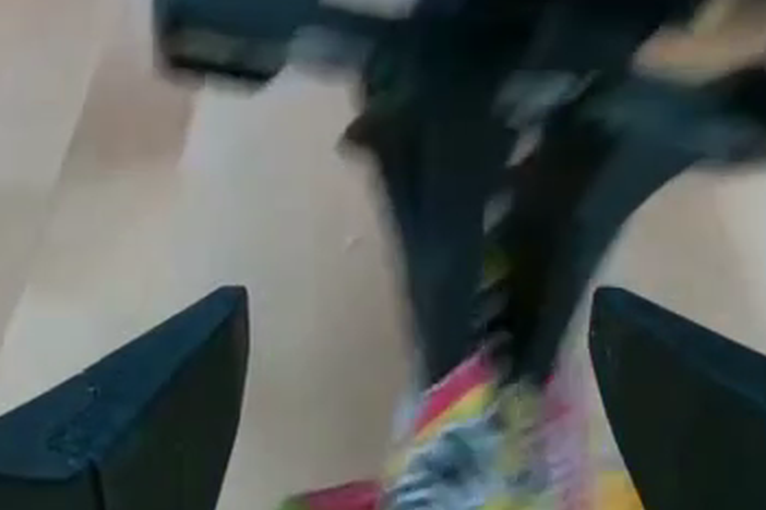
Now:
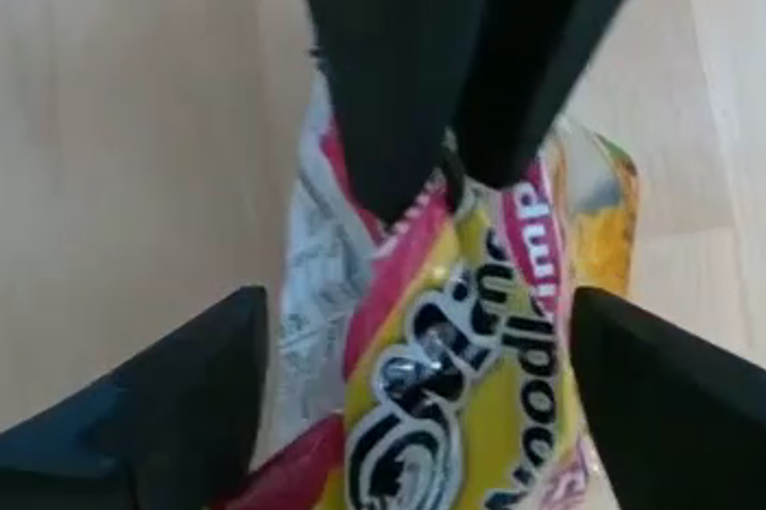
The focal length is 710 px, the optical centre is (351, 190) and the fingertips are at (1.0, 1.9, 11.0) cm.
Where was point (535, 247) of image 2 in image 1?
[556, 470]
